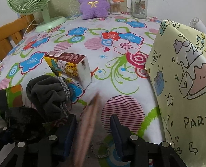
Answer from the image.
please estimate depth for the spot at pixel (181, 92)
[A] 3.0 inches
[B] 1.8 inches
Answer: [A]
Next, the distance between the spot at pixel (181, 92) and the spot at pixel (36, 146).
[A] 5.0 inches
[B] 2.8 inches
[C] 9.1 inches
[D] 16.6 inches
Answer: [A]
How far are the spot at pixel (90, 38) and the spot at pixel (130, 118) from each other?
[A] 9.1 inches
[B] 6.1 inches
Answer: [A]
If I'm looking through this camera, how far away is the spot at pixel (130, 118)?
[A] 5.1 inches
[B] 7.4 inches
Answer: [A]
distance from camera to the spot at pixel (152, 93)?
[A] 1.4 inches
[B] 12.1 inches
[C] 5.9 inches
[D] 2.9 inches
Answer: [C]
